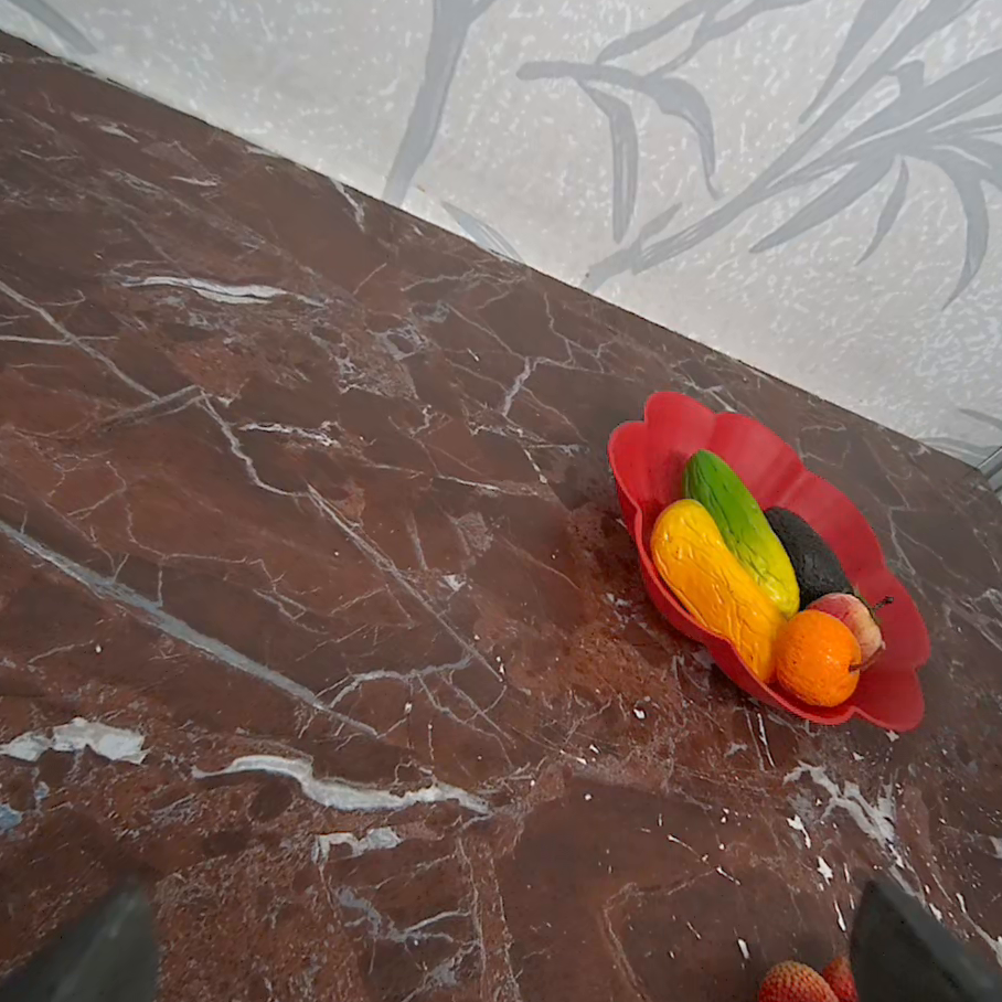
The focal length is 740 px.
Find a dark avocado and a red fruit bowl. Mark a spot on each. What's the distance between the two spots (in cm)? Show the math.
Dark avocado: at (818, 573), depth ~ 50.8 cm
Red fruit bowl: at (649, 448), depth ~ 51.8 cm
Difference across the image ~ 13.9 cm
Depth difference = 51.8 - 50.8 = 1.0 cm
Straight-line distance = sqrt(difference across the image**2 + depth difference**2) = sqrt(13.9**2 + 1.0**2) = 13.9 cm
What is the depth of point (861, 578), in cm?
54.8
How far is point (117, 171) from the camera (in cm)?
48.6
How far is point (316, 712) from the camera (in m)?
0.325
